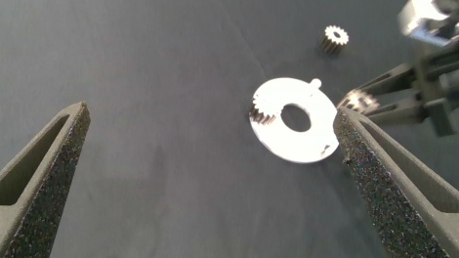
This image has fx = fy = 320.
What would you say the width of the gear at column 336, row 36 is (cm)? 5
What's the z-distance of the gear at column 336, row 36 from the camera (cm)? 55
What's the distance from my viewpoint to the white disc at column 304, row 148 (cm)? 44
